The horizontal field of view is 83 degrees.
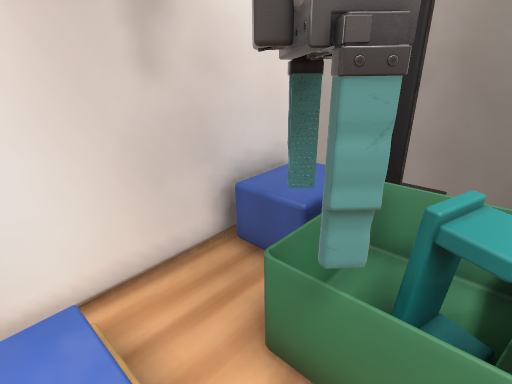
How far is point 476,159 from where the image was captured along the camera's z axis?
143.5cm

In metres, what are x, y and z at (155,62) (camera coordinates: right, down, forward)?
(-0.105, -0.135, 0.304)

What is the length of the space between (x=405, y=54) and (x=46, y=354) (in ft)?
0.844

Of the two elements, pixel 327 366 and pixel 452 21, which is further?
pixel 452 21

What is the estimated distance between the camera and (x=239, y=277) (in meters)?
0.352

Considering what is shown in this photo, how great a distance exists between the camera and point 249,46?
0.392 metres

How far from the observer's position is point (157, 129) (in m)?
0.324

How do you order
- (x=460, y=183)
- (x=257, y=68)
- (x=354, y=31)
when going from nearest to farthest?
(x=354, y=31)
(x=257, y=68)
(x=460, y=183)

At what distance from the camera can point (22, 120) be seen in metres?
0.236

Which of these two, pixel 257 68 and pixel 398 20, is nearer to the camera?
pixel 398 20

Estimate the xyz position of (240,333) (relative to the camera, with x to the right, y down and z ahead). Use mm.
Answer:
(-15, 134, 276)

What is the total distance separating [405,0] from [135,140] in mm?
268

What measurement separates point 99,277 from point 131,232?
0.186ft

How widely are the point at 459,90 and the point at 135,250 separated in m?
1.641

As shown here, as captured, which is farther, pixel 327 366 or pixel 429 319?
pixel 429 319

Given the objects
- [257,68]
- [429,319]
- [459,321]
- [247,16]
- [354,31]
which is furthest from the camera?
[257,68]

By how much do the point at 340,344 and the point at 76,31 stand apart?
322mm

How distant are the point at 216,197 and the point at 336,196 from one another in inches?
11.64

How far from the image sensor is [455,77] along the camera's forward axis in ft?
4.586

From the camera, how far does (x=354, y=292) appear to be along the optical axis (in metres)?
0.319

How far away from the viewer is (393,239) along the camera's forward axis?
37.5cm

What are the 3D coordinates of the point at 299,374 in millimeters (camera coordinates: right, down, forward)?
(36, 149, 238)

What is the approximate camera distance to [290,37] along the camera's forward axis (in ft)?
0.520
